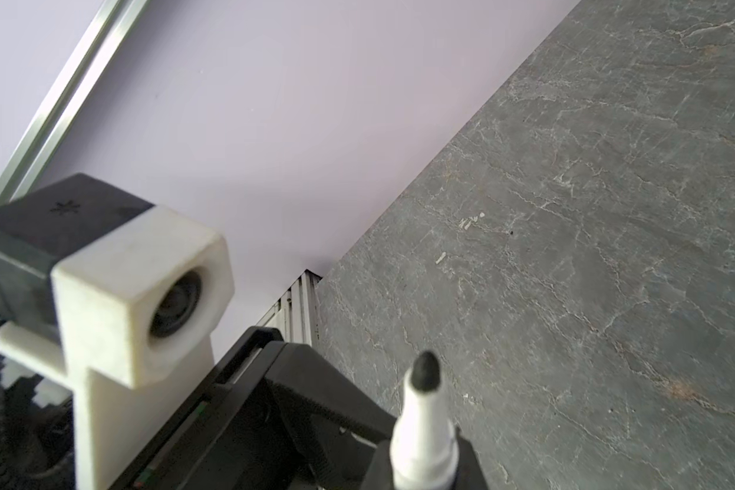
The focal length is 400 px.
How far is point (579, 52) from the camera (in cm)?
47.9
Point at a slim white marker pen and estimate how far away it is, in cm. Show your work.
Pixel: (423, 443)
Edges: (394, 477), (454, 477)
Apparent span = 454 - 394 = 60 px
Physical span ≈ 1.1 cm
Depth = focal length * physical span / apparent span = 400 * 1.1 / 60 = 7.3 cm
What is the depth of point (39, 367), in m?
0.10
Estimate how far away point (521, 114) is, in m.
0.50
